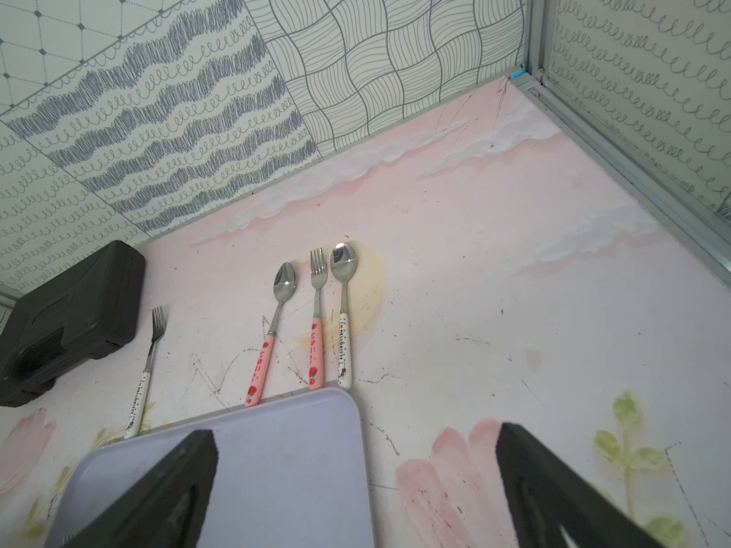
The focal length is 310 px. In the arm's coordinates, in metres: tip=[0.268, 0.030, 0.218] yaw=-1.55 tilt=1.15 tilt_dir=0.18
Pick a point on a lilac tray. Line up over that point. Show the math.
Lilac tray: pixel (291, 486)
Going straight down, the gripper lands at: (442, 494)
Gap right in the image ≈ -0.139 m
Gap up in the image ≈ 0.008 m
Image right, in the arm's axes = (cos(yaw), sin(yaw)) = (cos(-1.55), sin(-1.55)) = (0.021, -1.000)
Image up, in the arm's axes = (-sin(yaw), cos(yaw)) = (1.000, 0.021)
Move = gap right × image right + gap up × image up = -0.139 × (0.021, -1.000) + 0.008 × (1.000, 0.021) = (0.005, 0.139) m
Target = tip + move = (0.268, 0.030) + (0.005, 0.139) = (0.273, 0.169) m
Length of the move = √(0.005² + 0.139²) = 0.139 m
Lined up before moving (within 0.02 m)? 0.139 ≥ 0.02, so no
